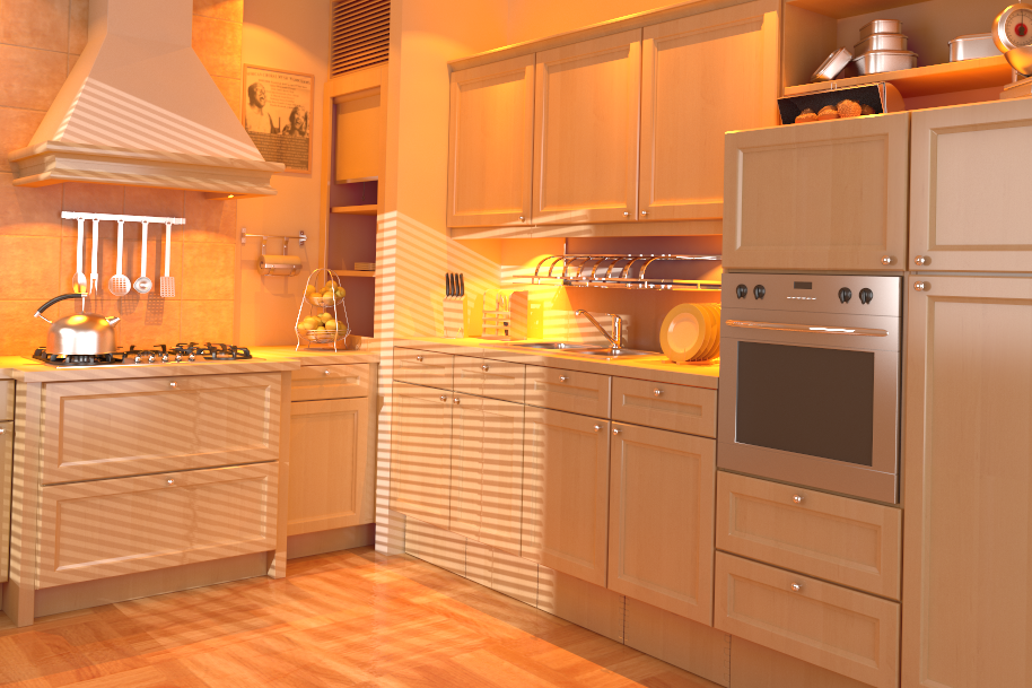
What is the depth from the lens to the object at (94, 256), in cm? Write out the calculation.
Opposite edges: (97, 218), (93, 292)
Real span across the view ≈ 30.3 cm
Span in pixels = √((97 − 93)² + (292 − 218)²) = 74 px
Focal length ≈ 1000 px
Depth = focal length × real span ÷ span in pixels = 1000 × 30.3 ÷ 74 = 409.5 cm
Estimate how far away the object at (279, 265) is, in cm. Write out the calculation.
Opposite edges: (258, 264), (301, 266)
Real span across the view ≈ 20.7 cm
Span in pixels = √((301 − 258)² + (266 − 264)²) = 43 px
Depth = focal length × real span ÷ span in pixels = 1000 × 20.7 ÷ 43 = 481.4 cm
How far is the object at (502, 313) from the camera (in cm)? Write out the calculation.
Opposite edges: (504, 288), (504, 340)
Real span across the view ≈ 23.2 cm
Span in pixels = 340 − 288 = 52 px
Depth = focal length × real span ÷ span in pixels = 1000 × 23.2 ÷ 52 = 446.2 cm
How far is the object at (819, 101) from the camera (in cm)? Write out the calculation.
Opposite edges: (778, 109), (900, 94)
Real span across the view ≈ 36.6 cm
Span in pixels = √((900 − 778)² + (109 − 94)²) = 123 px
Depth = focal length × real span ÷ span in pixels = 1000 × 36.6 ÷ 123 = 297.6 cm
